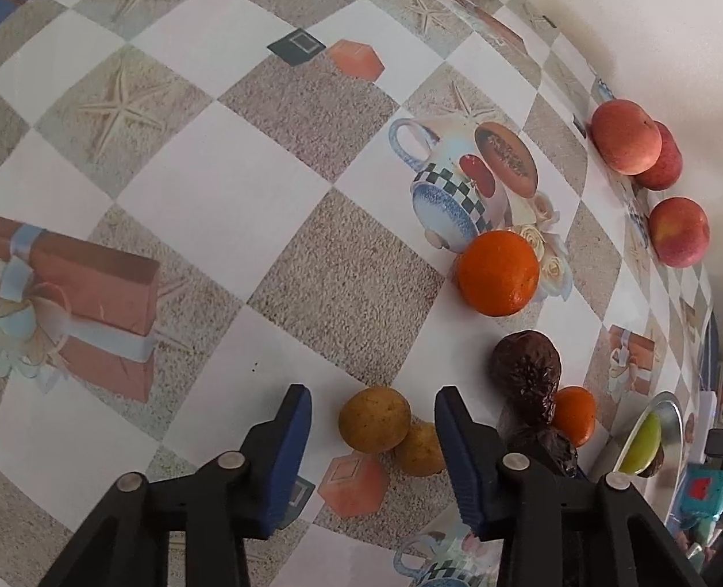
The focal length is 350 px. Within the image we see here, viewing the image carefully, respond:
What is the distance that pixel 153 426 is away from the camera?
0.334 ft

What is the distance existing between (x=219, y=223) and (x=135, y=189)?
3.7cm

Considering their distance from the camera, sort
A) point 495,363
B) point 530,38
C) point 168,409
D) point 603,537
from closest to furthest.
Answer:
point 603,537 → point 168,409 → point 495,363 → point 530,38

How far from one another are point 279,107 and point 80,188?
3.54 inches

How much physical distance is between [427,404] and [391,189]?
0.095 metres

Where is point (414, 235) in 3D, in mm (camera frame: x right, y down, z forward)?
(24, -26, 154)

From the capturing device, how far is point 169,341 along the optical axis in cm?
10.9

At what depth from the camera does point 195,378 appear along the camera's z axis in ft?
0.364

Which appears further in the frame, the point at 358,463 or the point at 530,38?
the point at 530,38

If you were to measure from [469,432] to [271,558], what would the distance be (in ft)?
0.318

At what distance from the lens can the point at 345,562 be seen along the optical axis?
0.120m

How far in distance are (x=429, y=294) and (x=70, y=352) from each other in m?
0.148

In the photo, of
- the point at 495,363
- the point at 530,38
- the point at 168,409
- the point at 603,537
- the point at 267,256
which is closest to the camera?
the point at 603,537

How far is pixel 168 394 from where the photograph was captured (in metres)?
0.106

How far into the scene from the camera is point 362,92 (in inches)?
5.97

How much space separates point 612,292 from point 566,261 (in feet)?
0.207

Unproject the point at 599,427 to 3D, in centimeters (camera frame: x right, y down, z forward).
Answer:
(17.2, 9.6, 20.0)

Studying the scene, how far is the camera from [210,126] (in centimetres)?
12.3

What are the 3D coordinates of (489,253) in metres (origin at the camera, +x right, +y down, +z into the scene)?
(0.053, -0.017, 0.139)

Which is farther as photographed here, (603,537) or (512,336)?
(512,336)

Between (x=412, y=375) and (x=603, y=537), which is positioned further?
(x=412, y=375)

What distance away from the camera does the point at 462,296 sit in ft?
0.528

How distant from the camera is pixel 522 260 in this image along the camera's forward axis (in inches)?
5.43
